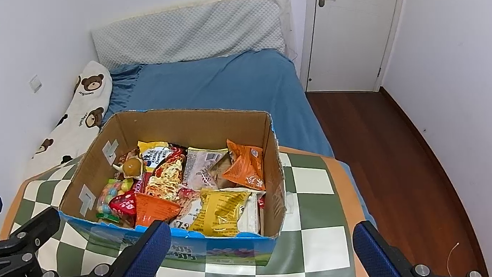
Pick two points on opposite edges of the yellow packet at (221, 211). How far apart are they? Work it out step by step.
Actual size ≈ 5.7 cm
Endpoints: (202, 205), (239, 217)
Apparent size = √((239 - 202)² + (217 - 205)²) = 39 px
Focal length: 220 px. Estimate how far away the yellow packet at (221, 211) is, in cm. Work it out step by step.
Depth = focal length × actual size / apparent size = 220 × 5.7 / 39 = 32.2 cm
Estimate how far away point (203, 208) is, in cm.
30.6
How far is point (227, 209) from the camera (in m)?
0.32
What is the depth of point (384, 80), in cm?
195.3
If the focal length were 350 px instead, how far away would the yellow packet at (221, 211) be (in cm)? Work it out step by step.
Depth = focal length × actual size / apparent size = 350 × 5.7 / 39 = 51.2 cm
